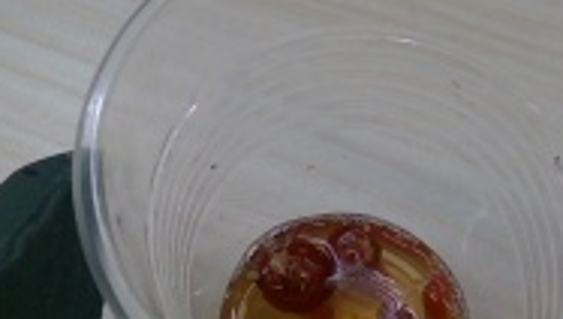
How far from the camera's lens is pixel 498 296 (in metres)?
0.155

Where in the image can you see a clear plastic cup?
(389, 82)

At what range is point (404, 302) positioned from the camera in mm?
137

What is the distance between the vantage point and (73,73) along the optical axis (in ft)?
0.661

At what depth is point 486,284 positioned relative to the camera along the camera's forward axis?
6.22 inches

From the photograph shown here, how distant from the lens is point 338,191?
0.581ft

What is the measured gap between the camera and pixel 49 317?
0.253 feet

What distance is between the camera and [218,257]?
6.50 inches

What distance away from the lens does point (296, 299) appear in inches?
5.47

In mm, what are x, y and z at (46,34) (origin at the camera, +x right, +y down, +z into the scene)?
(-76, -41, 211)
